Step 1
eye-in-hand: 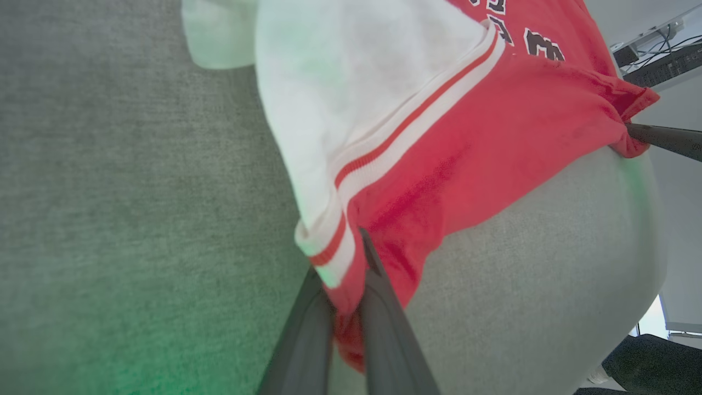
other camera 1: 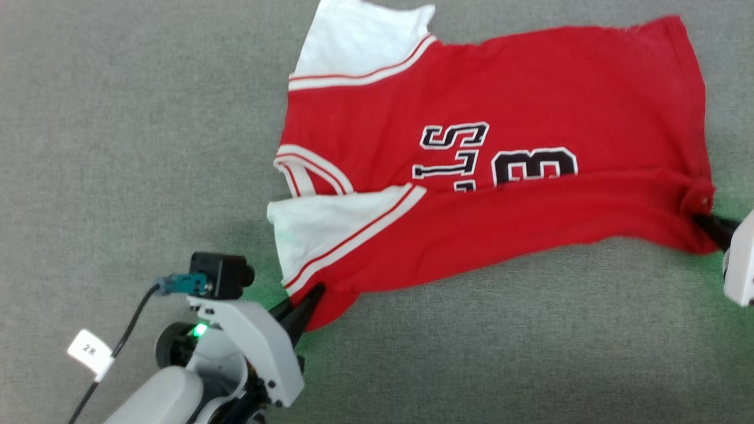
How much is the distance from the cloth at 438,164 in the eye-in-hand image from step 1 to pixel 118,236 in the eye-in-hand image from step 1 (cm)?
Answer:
I'd say 12.0 centimetres.
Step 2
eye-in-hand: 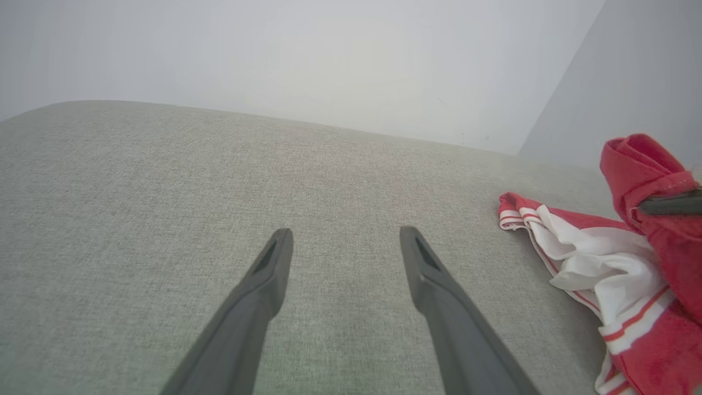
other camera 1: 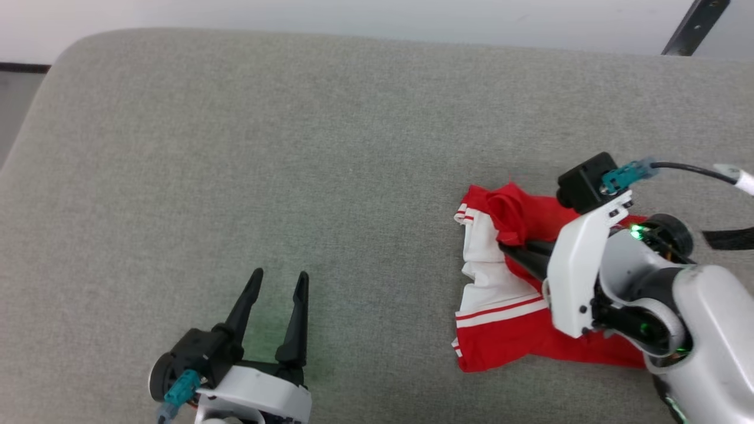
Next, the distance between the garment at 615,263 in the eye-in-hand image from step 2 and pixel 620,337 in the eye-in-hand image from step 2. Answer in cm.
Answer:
That's roughly 4.6 centimetres.
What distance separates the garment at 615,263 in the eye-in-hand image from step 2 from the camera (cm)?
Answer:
The depth is 17.2 centimetres.
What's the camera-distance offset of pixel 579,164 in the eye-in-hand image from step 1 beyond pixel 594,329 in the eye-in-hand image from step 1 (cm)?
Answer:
It's 4.0 centimetres farther away.
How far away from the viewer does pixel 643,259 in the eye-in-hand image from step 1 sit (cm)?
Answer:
It's roughly 23.6 centimetres from the lens.
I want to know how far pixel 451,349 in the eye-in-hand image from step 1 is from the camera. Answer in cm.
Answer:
It's roughly 11.6 centimetres from the lens.
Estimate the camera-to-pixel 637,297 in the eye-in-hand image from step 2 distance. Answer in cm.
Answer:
Somewhere near 16.9 centimetres.
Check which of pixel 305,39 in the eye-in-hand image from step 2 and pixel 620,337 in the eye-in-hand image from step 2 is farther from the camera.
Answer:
Pixel 305,39 in the eye-in-hand image from step 2, by depth.
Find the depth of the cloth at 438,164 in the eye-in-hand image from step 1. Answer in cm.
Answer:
Roughly 12.5 centimetres from the viewpoint.
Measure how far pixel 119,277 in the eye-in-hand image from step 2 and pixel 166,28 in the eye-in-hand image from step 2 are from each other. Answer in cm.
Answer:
It's about 49.4 centimetres.
